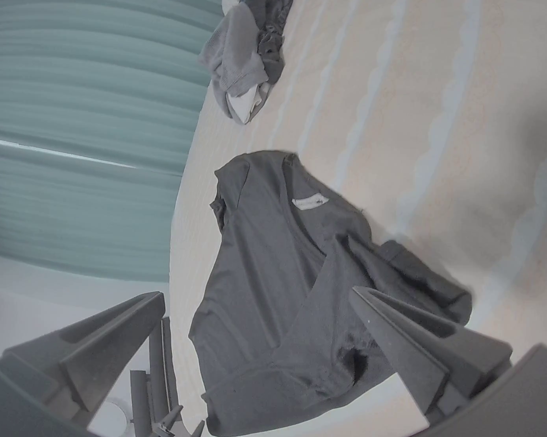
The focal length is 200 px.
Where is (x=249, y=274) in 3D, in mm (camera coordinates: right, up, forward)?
(-36, -87, 310)

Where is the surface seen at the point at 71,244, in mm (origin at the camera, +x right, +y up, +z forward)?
(-2129, -353, 1559)

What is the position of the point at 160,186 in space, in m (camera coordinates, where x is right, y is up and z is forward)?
(-1.036, 0.280, 1.686)

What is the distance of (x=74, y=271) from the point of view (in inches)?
69.00

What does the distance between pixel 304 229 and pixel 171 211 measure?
1.982 m

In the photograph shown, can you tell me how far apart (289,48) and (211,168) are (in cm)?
43.0

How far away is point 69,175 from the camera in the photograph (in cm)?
120.9

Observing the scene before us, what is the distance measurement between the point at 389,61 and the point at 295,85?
0.156 m

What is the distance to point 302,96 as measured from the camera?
25.0 cm

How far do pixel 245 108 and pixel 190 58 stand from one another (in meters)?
1.333

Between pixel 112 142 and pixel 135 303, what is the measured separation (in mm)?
1815

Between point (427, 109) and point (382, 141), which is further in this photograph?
point (382, 141)

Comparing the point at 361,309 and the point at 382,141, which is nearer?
the point at 361,309

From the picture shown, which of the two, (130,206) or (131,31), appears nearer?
(131,31)

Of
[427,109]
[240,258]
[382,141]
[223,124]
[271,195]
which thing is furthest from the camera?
[223,124]

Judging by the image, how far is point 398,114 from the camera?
0.140 meters

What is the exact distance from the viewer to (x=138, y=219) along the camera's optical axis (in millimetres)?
1798

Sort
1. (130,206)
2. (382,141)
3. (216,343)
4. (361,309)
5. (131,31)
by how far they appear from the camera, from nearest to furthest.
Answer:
(361,309) < (382,141) < (216,343) < (131,31) < (130,206)

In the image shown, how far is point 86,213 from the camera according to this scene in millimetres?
1488

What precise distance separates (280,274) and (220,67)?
38.7 centimetres

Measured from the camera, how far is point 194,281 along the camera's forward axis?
62.9 cm

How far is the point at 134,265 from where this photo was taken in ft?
6.953

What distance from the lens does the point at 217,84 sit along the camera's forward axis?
1.311 feet
